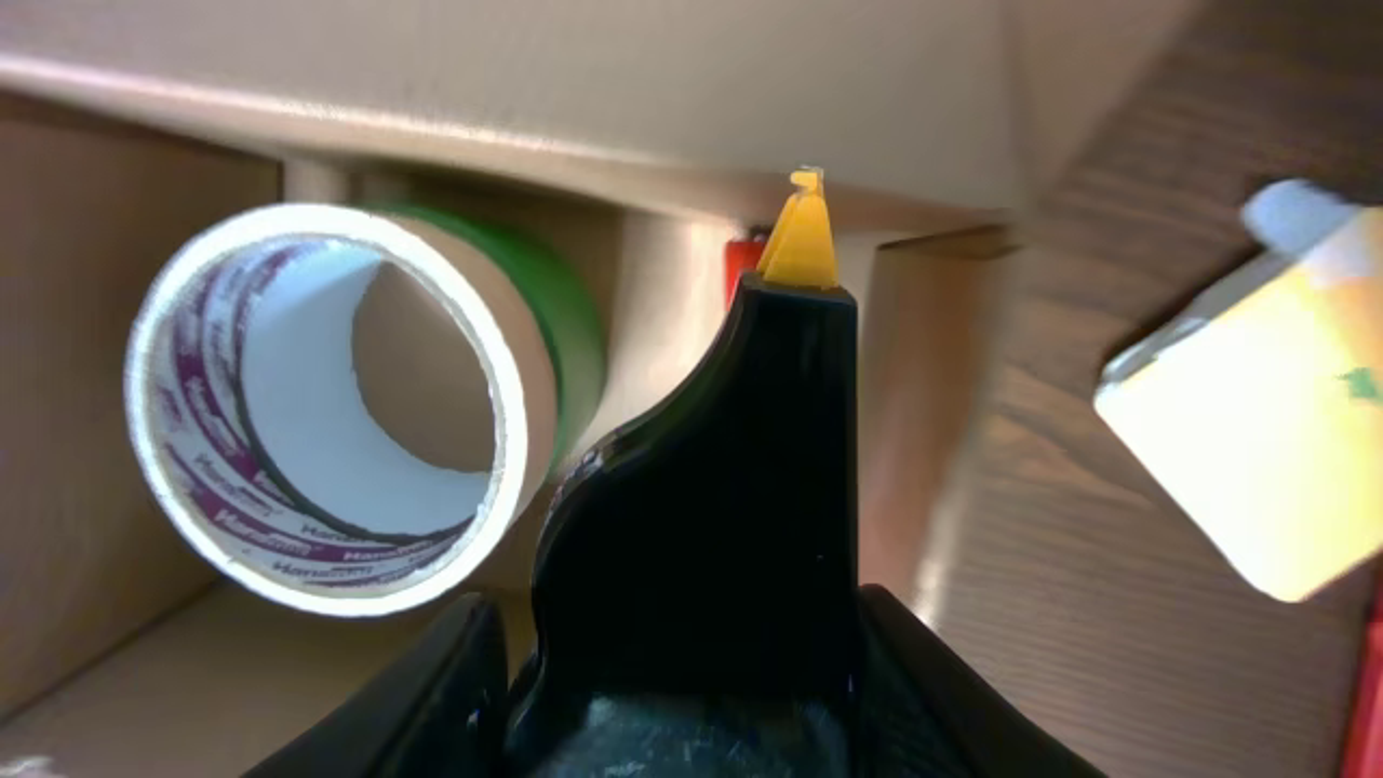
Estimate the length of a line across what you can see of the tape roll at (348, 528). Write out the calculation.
Real size ≈ 8.7 cm
Opposite edges: (173, 260), (521, 509)
Apparent size = √((521 − 173)² + (509 − 260)²) = 428 px
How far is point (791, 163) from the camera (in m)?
0.115
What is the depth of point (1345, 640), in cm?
21.7
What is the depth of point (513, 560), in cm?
23.2
